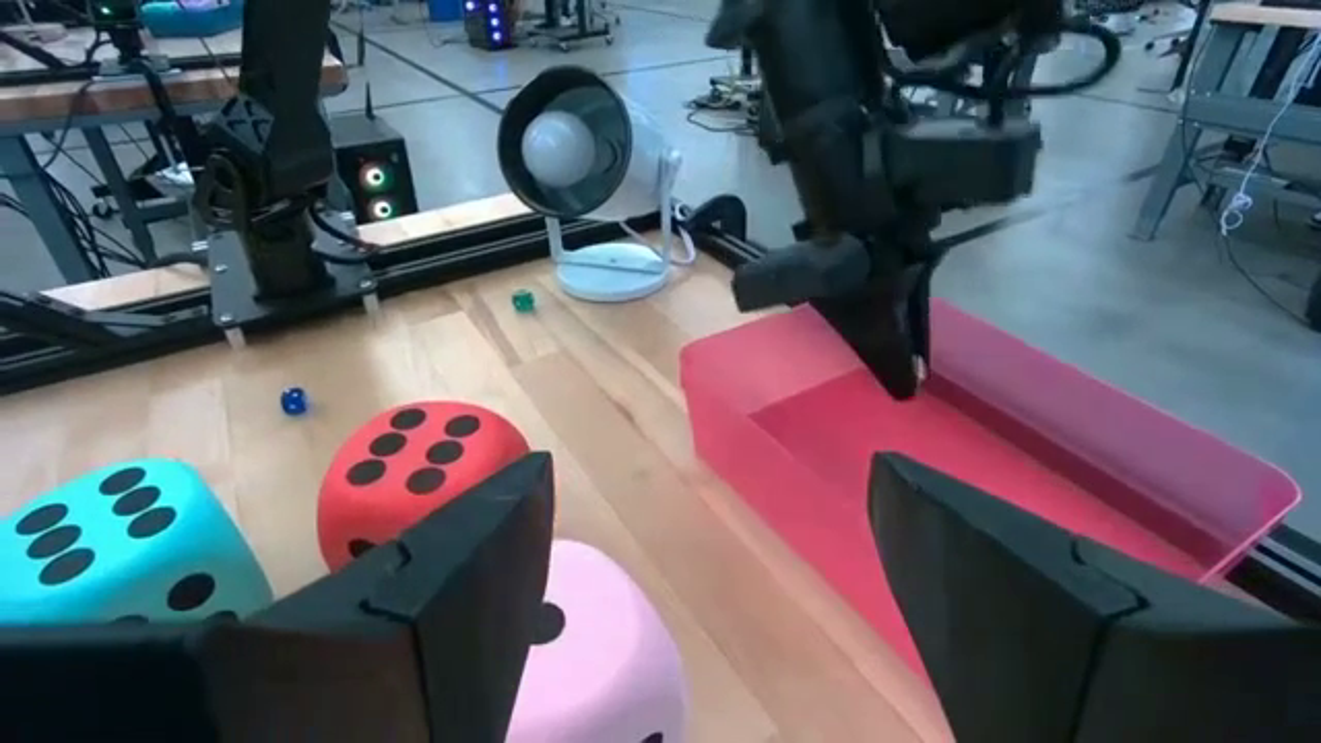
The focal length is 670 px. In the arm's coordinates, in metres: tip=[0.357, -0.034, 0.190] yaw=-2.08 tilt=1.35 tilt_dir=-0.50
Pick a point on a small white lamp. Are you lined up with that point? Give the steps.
Small white lamp: pixel (581, 162)
Going straight down, the gripper lands: below the picture
Offset right in the picture ≈ -0.075 m
Offset up in the picture ≈ 0.434 m
Picture right, in the arm's axes = (cos(yaw), sin(yaw)) = (cos(-2.08), sin(-2.08)) = (-0.487, -0.873)
Picture up, in the arm's axes = (-sin(yaw), cos(yaw)) = (0.873, -0.487)
Move = offset right × picture right + offset up × picture up = -0.075 × (-0.487, -0.873) + 0.434 × (0.873, -0.487) = (0.415, -0.146) m
Target = tip + move = (0.357, -0.034) + (0.415, -0.146) = (0.772, -0.180) m
Length of the move = √(0.415² + (-0.146)²) = 0.440 m
Lined up (within 0.02 m)? 0.440 ≥ 0.02, so no
